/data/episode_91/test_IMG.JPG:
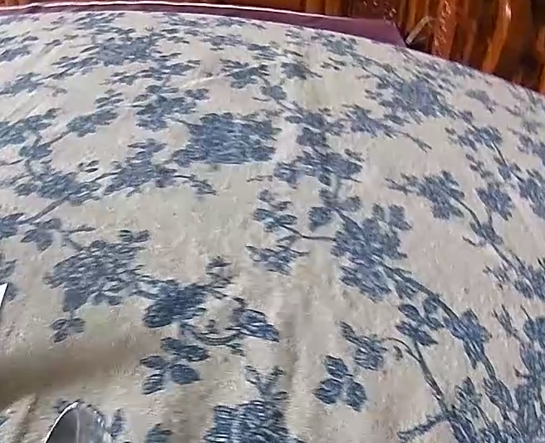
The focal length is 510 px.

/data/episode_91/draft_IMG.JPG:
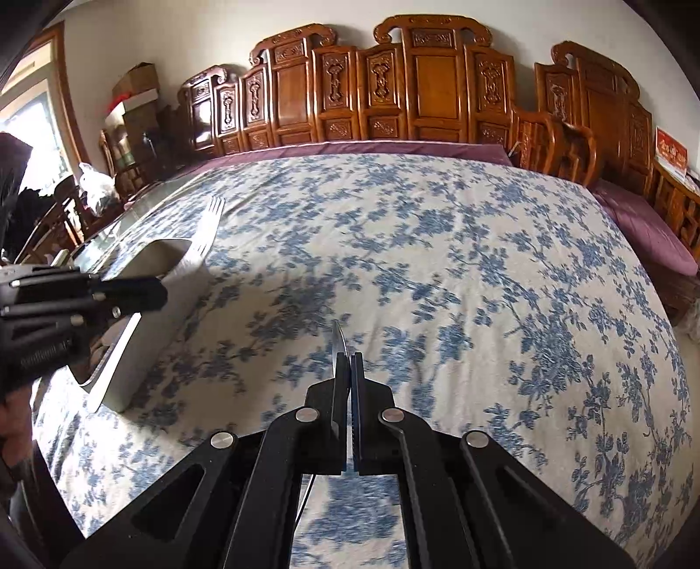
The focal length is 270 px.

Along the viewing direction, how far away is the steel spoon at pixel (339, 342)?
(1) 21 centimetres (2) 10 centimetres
(1) 21 centimetres
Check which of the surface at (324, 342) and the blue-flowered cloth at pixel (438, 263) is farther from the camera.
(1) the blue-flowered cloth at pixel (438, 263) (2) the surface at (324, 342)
(1) the blue-flowered cloth at pixel (438, 263)
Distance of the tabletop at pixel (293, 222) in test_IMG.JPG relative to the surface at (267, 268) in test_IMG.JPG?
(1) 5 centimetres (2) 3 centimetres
(2) 3 centimetres
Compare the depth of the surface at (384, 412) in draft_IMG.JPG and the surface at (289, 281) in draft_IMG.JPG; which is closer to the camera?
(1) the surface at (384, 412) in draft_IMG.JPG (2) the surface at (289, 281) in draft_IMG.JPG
(1) the surface at (384, 412) in draft_IMG.JPG
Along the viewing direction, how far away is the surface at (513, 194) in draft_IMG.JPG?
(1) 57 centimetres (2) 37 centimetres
(2) 37 centimetres
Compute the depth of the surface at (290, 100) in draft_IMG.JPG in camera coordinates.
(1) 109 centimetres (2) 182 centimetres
(1) 109 centimetres
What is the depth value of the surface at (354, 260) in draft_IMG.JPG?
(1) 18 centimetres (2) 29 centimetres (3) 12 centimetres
(2) 29 centimetres
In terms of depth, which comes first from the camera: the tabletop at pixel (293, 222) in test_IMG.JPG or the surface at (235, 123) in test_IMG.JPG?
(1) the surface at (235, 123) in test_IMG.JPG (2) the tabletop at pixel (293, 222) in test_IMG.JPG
(2) the tabletop at pixel (293, 222) in test_IMG.JPG
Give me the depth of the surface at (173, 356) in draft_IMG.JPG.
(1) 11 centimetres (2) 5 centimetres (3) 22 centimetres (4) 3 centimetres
(3) 22 centimetres
